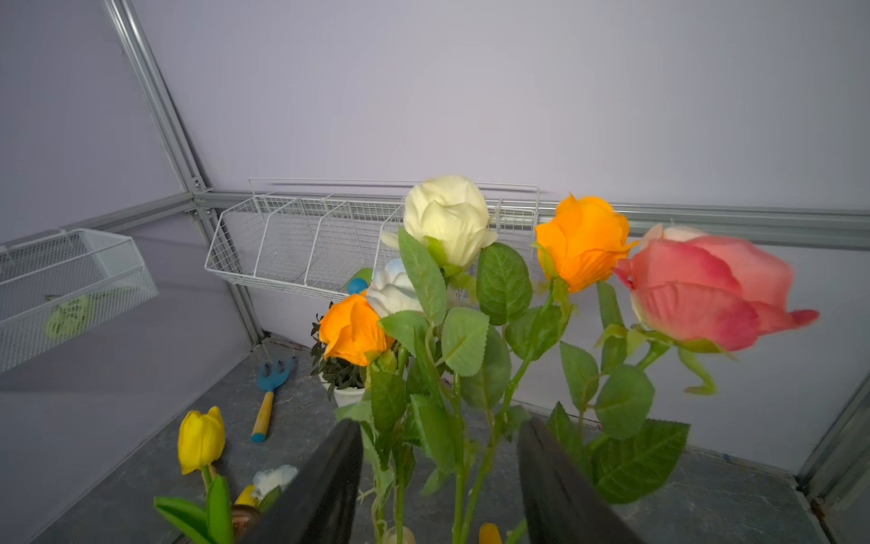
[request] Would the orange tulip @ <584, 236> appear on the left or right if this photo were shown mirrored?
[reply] Left.
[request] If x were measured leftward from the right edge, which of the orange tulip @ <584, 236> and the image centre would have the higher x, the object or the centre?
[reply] The centre.
